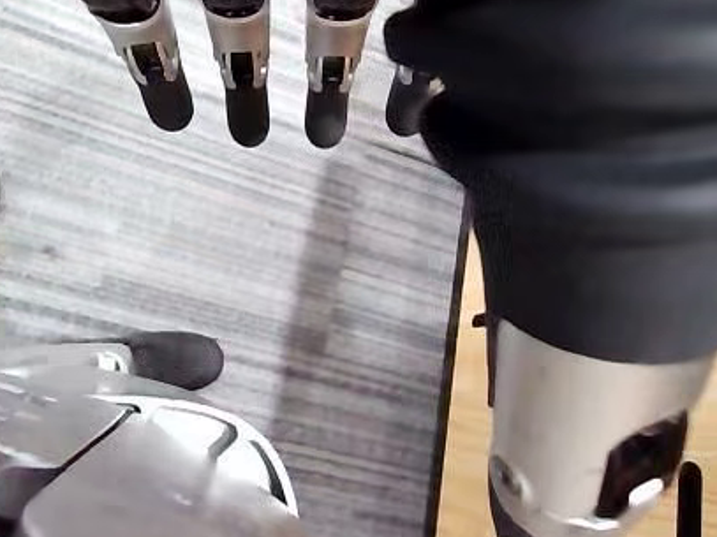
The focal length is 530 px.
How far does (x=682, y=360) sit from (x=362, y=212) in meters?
0.64

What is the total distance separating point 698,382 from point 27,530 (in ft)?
0.47

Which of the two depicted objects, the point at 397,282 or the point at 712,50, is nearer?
the point at 712,50

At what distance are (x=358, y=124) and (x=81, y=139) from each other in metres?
0.34

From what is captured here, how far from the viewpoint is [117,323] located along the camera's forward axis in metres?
0.56

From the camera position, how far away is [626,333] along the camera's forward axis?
67 mm

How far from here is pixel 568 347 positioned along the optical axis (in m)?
0.07

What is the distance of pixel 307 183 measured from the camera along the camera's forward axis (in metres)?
0.68

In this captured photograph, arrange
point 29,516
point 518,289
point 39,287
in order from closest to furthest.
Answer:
point 518,289
point 29,516
point 39,287

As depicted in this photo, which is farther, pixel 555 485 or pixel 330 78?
pixel 330 78

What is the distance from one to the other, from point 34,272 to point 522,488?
58.0 centimetres

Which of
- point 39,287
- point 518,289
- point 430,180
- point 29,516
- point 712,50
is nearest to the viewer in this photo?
point 712,50

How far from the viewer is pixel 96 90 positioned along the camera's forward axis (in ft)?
1.93

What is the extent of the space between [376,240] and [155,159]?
292mm

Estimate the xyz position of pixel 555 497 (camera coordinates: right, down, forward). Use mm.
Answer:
(29, 35, 84)

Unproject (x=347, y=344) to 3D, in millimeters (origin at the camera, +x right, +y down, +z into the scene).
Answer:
(-15, 95, 668)

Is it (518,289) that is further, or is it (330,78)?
(330,78)

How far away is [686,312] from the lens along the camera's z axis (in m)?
0.07

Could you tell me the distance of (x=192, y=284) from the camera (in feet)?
1.96

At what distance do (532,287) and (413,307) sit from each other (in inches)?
25.40

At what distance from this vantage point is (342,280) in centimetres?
67.6

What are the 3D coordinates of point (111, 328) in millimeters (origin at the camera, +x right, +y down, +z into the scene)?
(-269, 65, 555)

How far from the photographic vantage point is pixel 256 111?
6.74 inches
